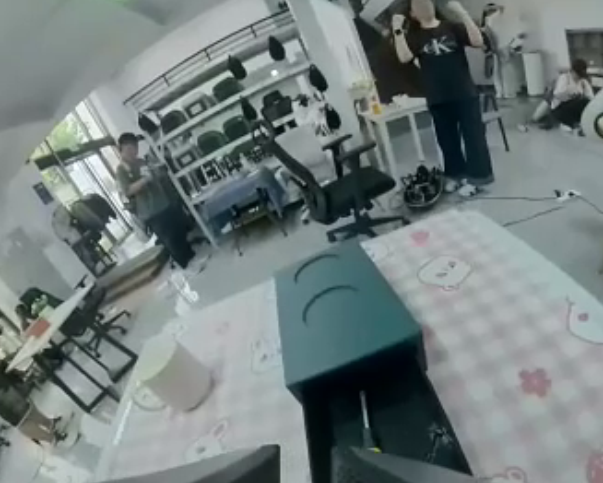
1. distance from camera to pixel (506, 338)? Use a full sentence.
From the viewpoint of this photo, pixel (506, 338) is 0.26 m away.
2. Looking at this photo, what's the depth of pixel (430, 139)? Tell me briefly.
Judging by eye, pixel (430, 139) is 3.69 m from the camera.
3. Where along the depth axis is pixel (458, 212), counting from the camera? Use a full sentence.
From the viewpoint of this photo, pixel (458, 212) is 0.53 m away.
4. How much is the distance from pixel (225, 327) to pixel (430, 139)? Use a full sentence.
Pixel (430, 139) lies at a distance from pixel (225, 327) of about 4.04 m.
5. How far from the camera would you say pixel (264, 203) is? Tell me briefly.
Judging by eye, pixel (264, 203) is 2.91 m from the camera.
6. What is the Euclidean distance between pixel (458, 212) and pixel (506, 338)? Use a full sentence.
A straight line from pixel (458, 212) to pixel (506, 338) would be 0.33 m long.
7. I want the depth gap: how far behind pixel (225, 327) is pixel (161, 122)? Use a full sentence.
Behind pixel (225, 327), at a greater camera distance, sits pixel (161, 122), by 2.50 m.
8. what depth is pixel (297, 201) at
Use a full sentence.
Seen from the camera, pixel (297, 201) lies at a depth of 3.47 m.
